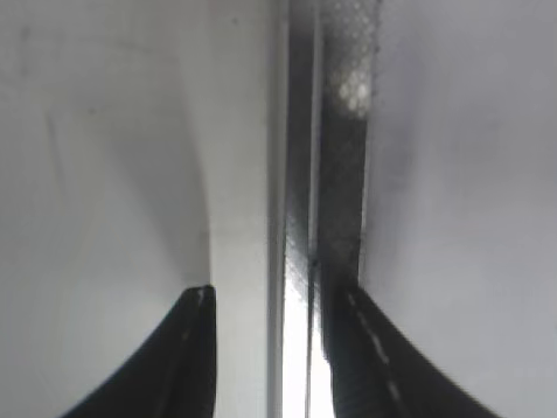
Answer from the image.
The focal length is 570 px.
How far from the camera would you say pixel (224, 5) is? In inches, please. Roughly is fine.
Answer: Around 4 inches
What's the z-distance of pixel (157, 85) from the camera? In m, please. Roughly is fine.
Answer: Around 0.10 metres
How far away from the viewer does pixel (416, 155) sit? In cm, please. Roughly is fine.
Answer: Around 11 centimetres
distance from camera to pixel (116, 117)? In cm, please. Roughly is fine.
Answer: Around 10 centimetres
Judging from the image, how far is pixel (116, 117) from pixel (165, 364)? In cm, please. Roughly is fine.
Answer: Around 5 centimetres
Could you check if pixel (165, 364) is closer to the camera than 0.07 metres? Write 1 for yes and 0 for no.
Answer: 0
